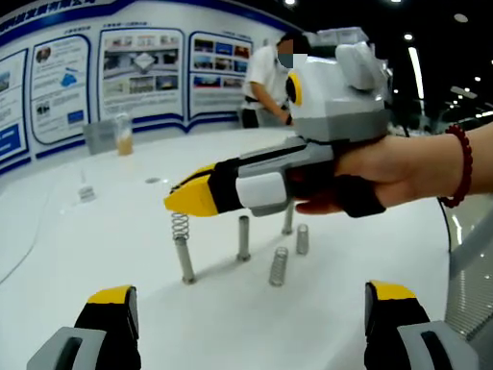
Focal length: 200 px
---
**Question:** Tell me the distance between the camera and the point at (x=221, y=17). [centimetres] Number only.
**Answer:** 193.3

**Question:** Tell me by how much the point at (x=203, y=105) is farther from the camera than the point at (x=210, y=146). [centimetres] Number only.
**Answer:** 147.6

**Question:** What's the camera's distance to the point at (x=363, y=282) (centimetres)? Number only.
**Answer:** 18.8

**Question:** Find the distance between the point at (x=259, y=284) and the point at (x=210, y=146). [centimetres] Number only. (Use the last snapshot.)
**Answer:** 69.6

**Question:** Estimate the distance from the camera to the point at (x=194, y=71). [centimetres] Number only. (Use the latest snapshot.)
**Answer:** 205.4

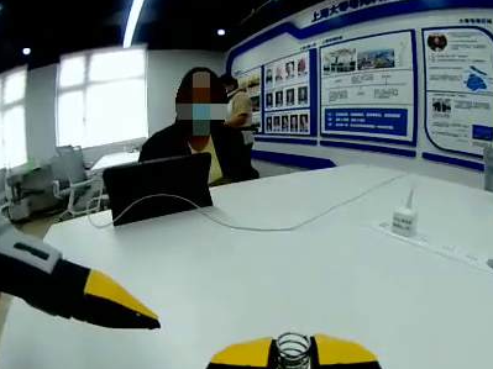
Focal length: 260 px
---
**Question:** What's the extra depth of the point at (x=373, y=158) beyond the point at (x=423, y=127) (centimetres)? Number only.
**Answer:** 52.4

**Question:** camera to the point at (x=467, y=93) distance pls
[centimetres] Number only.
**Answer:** 132.9

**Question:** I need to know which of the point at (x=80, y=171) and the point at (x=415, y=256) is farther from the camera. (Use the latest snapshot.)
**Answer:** point at (x=80, y=171)

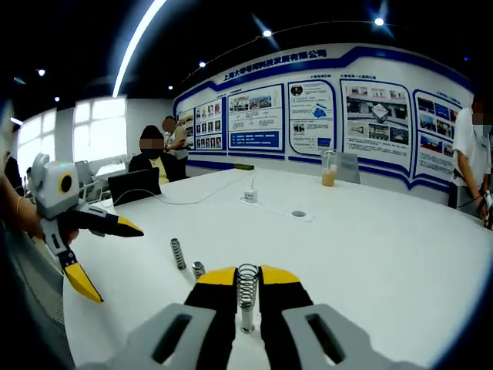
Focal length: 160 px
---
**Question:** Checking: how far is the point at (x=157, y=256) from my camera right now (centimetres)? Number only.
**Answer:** 25.8

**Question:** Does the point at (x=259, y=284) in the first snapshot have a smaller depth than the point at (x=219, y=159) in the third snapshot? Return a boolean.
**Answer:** True

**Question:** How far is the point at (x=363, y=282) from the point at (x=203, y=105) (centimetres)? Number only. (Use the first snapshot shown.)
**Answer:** 246.1

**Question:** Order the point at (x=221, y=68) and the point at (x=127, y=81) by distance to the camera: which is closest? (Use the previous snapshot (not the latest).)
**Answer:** point at (x=127, y=81)

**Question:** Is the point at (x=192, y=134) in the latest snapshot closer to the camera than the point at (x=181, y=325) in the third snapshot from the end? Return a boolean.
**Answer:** False

